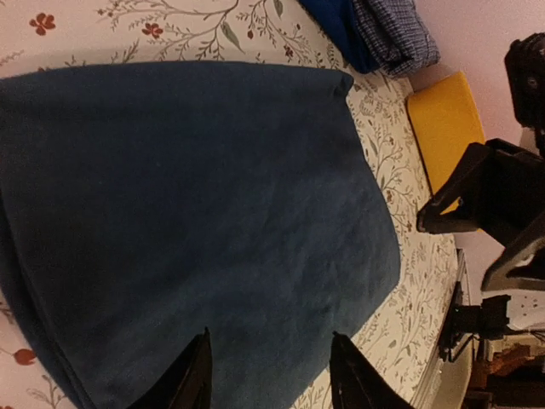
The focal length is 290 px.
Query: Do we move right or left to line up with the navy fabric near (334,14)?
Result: Right
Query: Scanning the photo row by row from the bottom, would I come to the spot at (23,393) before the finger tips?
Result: Yes
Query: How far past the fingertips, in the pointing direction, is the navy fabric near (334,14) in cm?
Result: 29.8 cm
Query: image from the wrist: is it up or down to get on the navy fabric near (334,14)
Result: Up
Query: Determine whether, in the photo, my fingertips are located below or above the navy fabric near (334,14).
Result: Below
